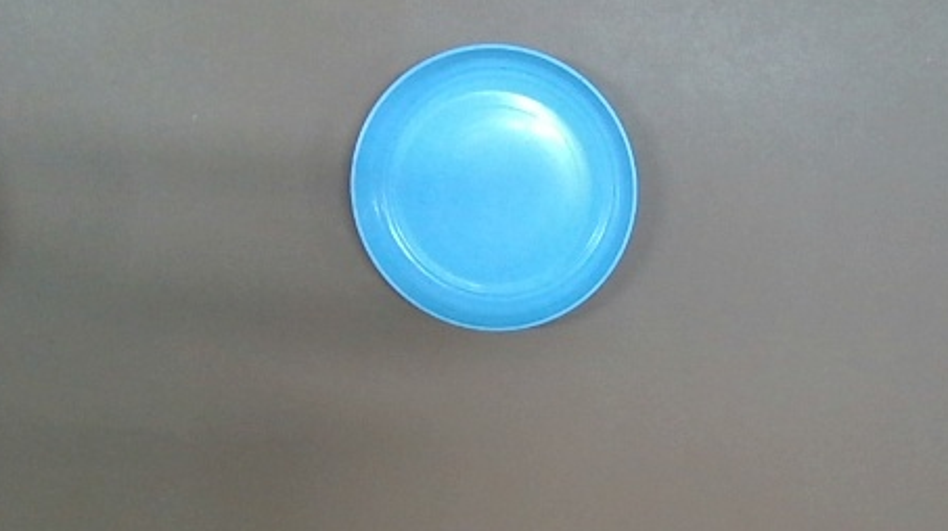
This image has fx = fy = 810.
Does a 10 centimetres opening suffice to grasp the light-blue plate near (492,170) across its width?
No.
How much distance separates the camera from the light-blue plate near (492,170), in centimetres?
56.8 centimetres.
